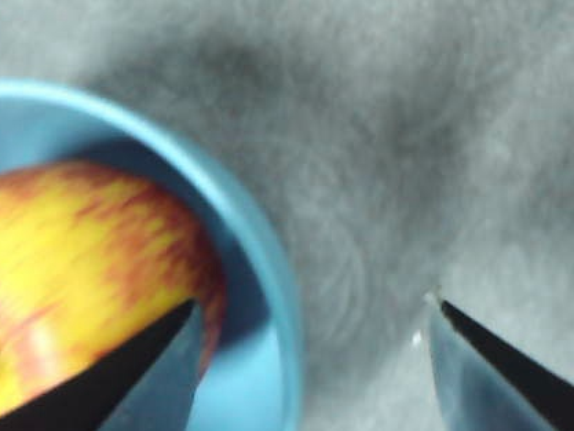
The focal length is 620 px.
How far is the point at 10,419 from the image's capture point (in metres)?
0.085

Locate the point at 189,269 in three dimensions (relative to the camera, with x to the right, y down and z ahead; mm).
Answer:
(-21, 12, 136)

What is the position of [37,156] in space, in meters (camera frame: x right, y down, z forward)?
(-0.062, -0.015, 0.159)

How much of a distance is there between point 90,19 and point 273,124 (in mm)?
61

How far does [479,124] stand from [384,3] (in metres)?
0.039

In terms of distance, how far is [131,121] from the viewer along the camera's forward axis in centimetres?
11.8

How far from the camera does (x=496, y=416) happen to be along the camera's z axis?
0.097m

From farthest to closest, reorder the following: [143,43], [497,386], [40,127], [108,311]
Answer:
1. [143,43]
2. [40,127]
3. [108,311]
4. [497,386]

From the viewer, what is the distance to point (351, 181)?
0.538ft

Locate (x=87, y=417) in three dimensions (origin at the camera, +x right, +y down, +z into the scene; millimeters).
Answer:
(-26, 27, 85)

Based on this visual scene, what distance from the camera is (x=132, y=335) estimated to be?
12.1cm

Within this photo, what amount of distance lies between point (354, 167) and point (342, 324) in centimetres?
4.4

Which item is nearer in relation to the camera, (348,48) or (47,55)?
(348,48)

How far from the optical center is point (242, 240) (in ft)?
0.388

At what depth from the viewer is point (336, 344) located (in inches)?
6.83

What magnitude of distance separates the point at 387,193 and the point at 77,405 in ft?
0.319

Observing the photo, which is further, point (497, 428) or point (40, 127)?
point (40, 127)

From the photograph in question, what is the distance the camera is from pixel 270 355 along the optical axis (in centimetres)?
16.7

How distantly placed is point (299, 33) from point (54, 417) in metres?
0.112

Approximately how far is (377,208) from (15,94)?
8.9 cm

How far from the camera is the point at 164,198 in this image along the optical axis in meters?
0.145

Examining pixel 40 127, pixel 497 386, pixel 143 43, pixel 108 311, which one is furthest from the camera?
pixel 143 43

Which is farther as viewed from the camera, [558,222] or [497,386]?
[558,222]
